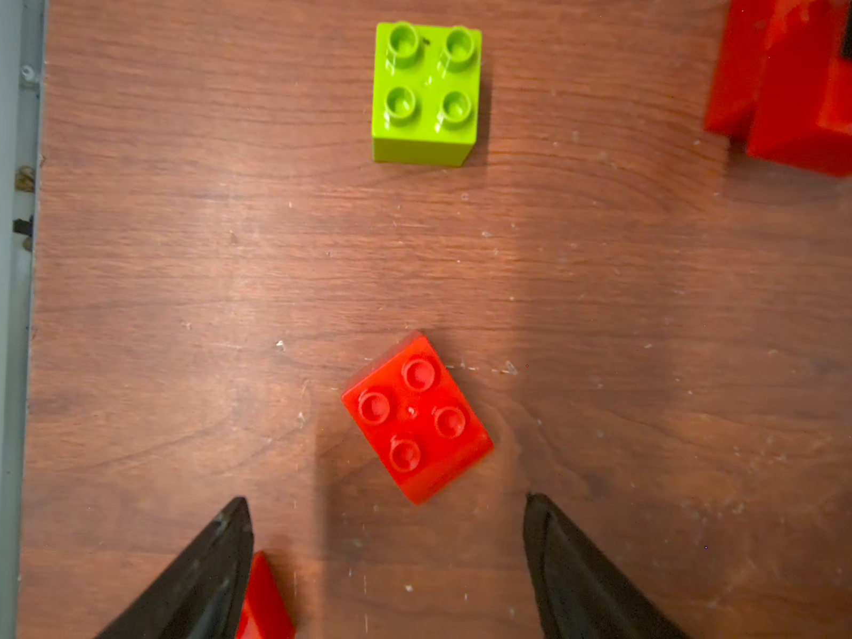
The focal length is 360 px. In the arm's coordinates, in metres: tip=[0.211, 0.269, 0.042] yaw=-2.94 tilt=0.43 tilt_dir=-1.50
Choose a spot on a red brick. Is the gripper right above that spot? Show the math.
Red brick: pixel (416, 417)
Where the gripper would land: (391, 489)
Gap right in the picture ~ 0.007 m
Gap up in the picture ~ 0.021 m
Picture right, in the arm's axes = (cos(yaw), sin(yaw)) = (cos(-2.94), sin(-2.94)) = (-0.980, -0.200)
Picture up, in the arm's axes = (-sin(yaw), cos(yaw)) = (0.200, -0.980)
Move = gap right * picture right + gap up * picture up = 0.007 * (-0.980, -0.200) + 0.021 * (0.200, -0.980) = (-0.003, -0.022) m
Goal = tip + move = (0.211, 0.269) + (-0.003, -0.022) = (0.208, 0.247) m
Length of the move = sqrt((-0.003)**2 + (-0.022)**2) = 0.022 m
Lined up (within 0.02 m)? 0.022 >= 0.02, so no
